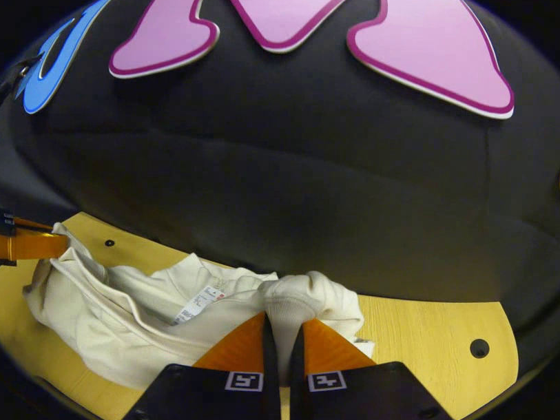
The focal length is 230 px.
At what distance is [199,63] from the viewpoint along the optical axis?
0.13 metres

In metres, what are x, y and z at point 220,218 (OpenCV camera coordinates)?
(-0.075, 0.012, 0.271)

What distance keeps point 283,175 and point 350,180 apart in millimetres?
61

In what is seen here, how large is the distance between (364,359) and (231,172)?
0.20m

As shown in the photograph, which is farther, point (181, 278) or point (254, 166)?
point (181, 278)

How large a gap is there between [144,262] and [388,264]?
0.41 metres

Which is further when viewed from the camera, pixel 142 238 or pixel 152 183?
pixel 142 238

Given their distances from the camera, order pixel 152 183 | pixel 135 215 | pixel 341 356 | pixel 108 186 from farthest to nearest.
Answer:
1. pixel 135 215
2. pixel 108 186
3. pixel 152 183
4. pixel 341 356

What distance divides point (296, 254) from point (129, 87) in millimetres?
305

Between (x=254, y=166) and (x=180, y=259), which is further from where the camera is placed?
(x=180, y=259)

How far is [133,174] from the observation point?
0.24 meters

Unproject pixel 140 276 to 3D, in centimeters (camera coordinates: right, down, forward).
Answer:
(-23.7, 12.5, 30.4)

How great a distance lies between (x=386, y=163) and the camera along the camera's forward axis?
0.540 ft

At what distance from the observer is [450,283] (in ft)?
0.87

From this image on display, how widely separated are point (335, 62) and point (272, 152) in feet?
0.33

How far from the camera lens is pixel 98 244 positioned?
0.37m

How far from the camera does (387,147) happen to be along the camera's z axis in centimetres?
15.4

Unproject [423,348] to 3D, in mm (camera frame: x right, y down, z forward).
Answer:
(224, 243, 224)

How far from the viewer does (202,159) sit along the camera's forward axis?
20.4cm

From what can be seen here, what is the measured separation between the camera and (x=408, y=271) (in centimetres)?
26.4

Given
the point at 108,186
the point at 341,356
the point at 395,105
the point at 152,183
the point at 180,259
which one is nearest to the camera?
the point at 341,356

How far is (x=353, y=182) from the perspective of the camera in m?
0.19

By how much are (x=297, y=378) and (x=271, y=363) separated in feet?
0.05
